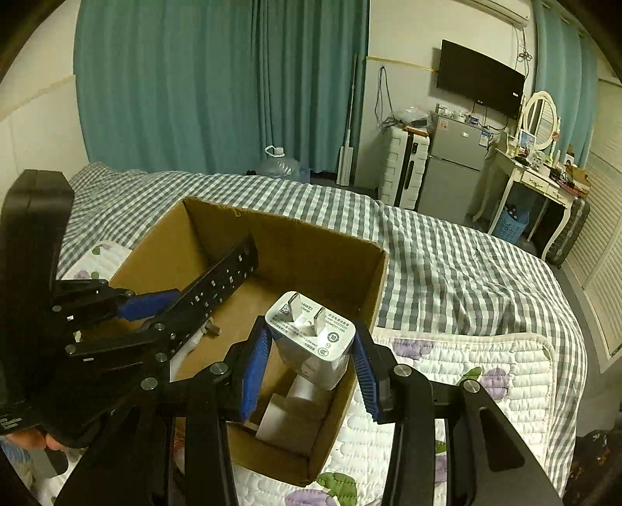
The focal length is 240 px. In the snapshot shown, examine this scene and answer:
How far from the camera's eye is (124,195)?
44.1cm

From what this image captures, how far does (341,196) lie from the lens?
0.415 meters

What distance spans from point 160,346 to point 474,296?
0.325m

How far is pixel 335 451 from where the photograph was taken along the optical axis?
173 mm

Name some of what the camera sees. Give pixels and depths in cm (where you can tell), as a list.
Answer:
- remote (222, 283): 19.0 cm
- small fridge (451, 175): 138.3 cm
- white charger plug (311, 350): 9.5 cm
- quilted floral cover (466, 373): 20.4 cm
- white dressing table (536, 182)
- grey checked bedsheet (447, 264): 32.4 cm

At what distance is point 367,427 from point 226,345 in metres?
0.172

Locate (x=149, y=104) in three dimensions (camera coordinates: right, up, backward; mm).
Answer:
(-843, 817, -834)

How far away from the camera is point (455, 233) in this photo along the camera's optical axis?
0.388 meters

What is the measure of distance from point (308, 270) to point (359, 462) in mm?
205

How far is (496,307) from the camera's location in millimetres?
227

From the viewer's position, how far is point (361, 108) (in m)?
1.628

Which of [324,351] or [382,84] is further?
[382,84]

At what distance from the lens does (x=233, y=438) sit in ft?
0.586

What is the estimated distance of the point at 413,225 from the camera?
1.298 feet

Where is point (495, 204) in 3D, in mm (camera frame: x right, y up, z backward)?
(1468, 453, -1449)

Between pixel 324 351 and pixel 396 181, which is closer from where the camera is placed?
pixel 324 351

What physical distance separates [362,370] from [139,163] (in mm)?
1385

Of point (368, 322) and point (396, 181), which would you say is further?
point (396, 181)
